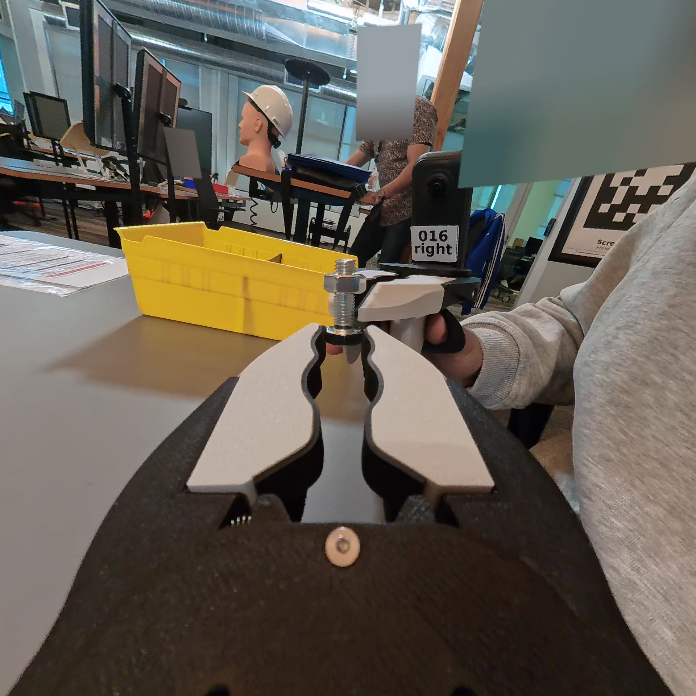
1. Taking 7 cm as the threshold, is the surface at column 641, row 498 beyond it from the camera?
Yes
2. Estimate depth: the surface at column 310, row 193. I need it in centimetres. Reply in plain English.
Roughly 157.3 cm.
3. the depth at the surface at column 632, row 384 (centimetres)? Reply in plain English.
About 17.7 cm.
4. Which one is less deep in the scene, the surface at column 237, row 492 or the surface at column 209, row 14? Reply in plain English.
Closer: the surface at column 237, row 492
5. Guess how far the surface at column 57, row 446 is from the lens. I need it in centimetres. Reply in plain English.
Looks like 19.0 cm.
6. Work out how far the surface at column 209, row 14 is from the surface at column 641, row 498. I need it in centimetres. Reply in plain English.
It's about 600.0 cm.
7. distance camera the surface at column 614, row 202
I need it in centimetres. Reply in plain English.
Estimated at 69.5 cm.
